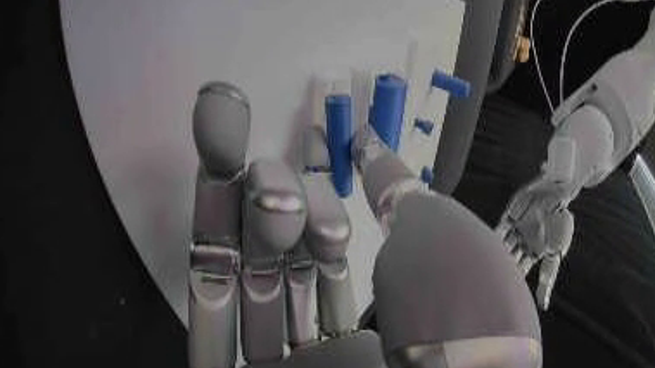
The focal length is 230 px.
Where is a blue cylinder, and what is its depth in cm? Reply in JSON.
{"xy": [389, 88], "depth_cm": 14.9}
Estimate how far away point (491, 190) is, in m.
1.386
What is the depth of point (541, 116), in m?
2.297
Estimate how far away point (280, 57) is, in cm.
10.9
